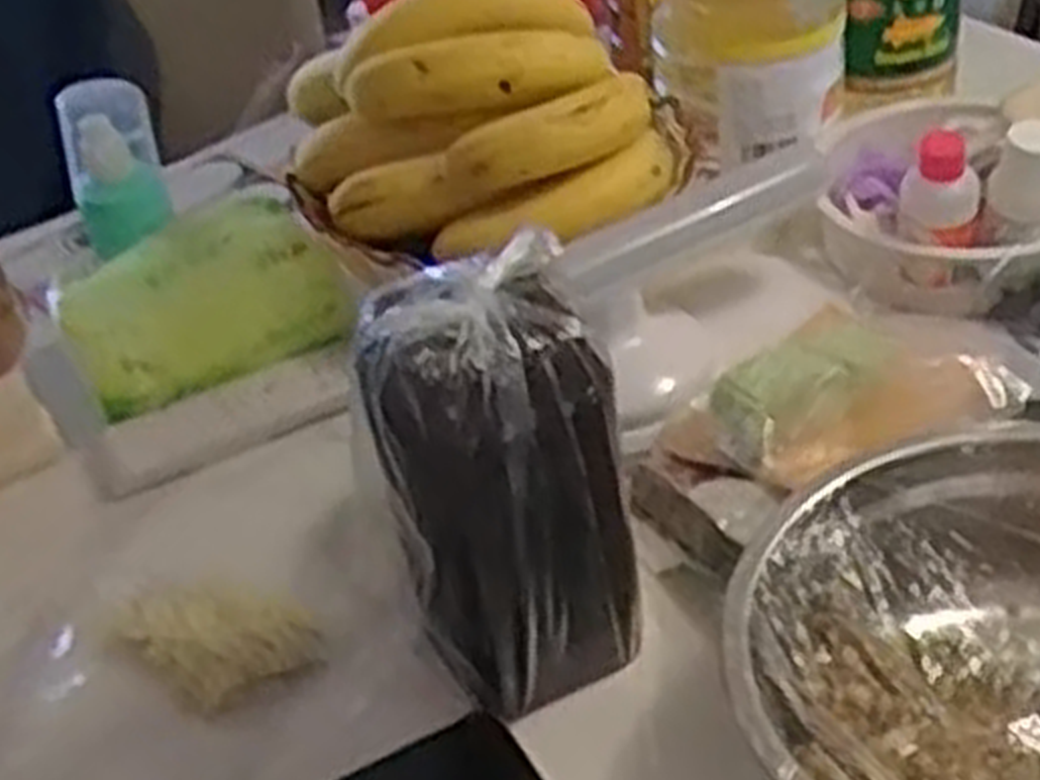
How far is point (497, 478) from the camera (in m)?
0.486
